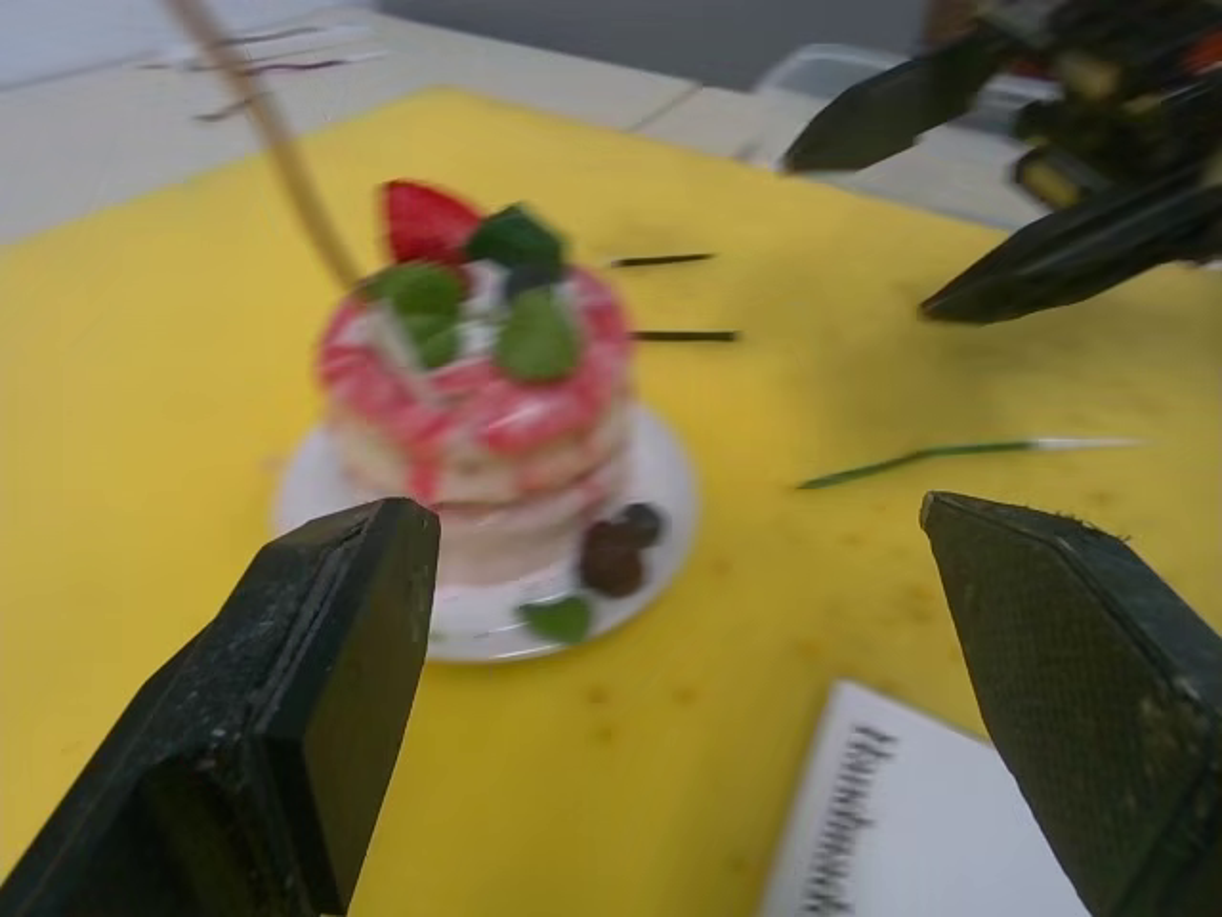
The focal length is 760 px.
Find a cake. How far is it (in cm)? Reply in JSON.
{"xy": [478, 362], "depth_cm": 16.0}
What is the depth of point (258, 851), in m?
0.057
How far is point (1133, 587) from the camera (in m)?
0.067
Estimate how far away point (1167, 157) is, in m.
0.198
